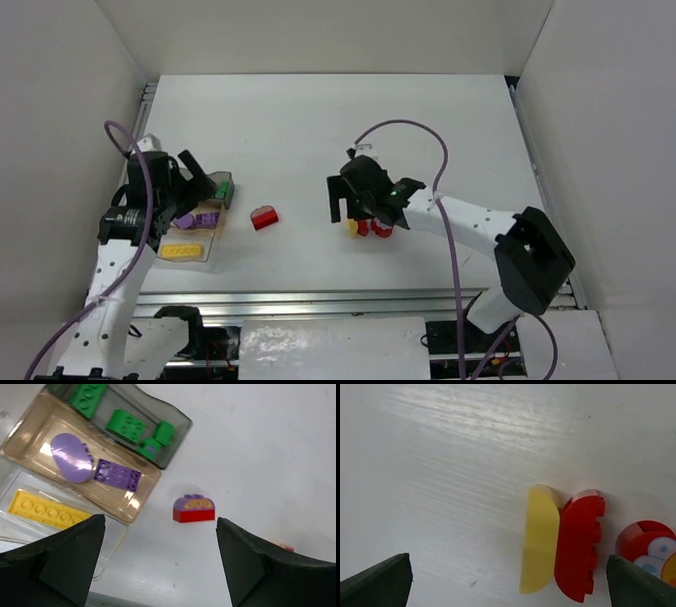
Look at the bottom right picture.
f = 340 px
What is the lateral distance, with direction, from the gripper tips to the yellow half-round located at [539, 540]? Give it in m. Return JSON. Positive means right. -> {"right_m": 0.016}
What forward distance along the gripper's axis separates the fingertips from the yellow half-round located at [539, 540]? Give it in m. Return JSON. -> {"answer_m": 0.035}
